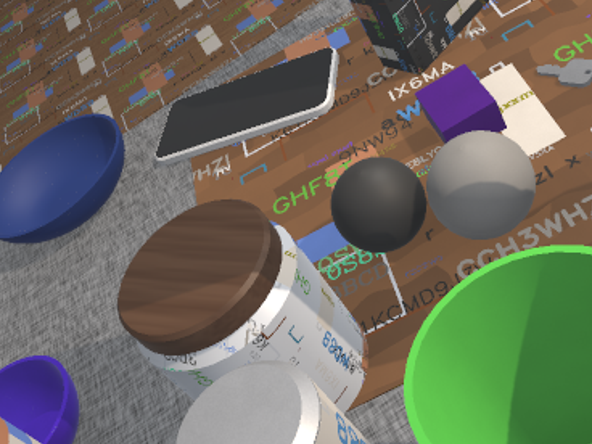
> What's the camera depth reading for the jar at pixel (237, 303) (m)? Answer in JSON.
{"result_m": 0.340}
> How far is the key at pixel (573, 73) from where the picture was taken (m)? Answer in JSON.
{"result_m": 0.480}
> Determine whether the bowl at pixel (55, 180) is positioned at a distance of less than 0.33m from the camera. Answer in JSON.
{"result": false}
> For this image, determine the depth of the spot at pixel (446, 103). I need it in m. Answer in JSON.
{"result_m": 0.488}
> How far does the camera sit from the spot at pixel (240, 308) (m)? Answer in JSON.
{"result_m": 0.341}
